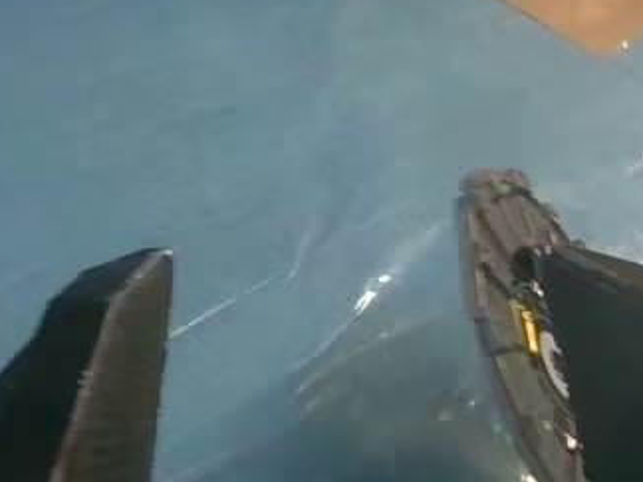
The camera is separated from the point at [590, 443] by 9 cm.
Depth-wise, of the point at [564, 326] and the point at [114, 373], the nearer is the point at [114, 373].
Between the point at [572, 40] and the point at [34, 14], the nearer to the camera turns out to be the point at [34, 14].
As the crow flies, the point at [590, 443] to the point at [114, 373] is 5 cm.
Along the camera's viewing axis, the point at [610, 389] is 9 cm out.
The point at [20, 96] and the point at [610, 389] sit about 24 cm from each other.
